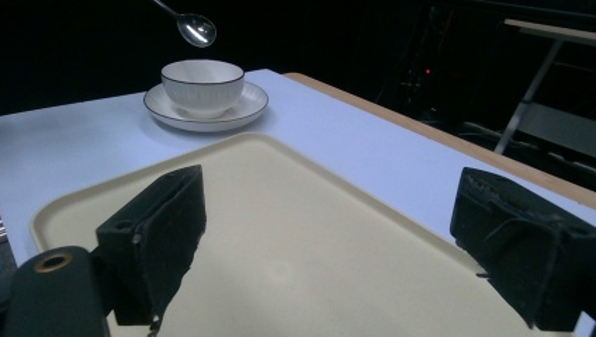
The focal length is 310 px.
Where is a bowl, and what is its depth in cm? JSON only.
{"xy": [215, 73], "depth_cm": 47.7}
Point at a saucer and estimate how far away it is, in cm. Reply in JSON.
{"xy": [246, 110], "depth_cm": 47.2}
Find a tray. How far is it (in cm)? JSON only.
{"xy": [316, 264], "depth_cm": 26.2}
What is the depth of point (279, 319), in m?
0.218
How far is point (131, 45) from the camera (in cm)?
63.5
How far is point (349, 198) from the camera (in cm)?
33.9
